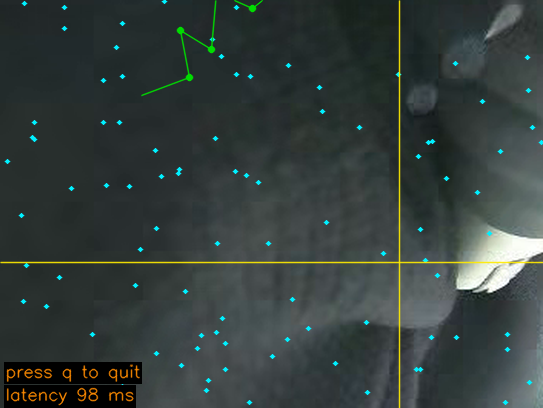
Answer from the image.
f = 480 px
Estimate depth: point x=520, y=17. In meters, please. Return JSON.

{"result_m": 0.052}

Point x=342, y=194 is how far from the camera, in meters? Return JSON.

{"result_m": 0.060}

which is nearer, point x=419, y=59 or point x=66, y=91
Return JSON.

{"result": "point x=66, y=91"}

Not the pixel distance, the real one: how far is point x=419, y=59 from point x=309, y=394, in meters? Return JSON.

{"result_m": 0.048}

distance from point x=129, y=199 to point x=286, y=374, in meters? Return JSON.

{"result_m": 0.031}

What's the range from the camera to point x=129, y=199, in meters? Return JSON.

{"result_m": 0.045}

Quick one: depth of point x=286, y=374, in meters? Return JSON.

{"result_m": 0.061}

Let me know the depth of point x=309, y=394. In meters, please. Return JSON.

{"result_m": 0.064}

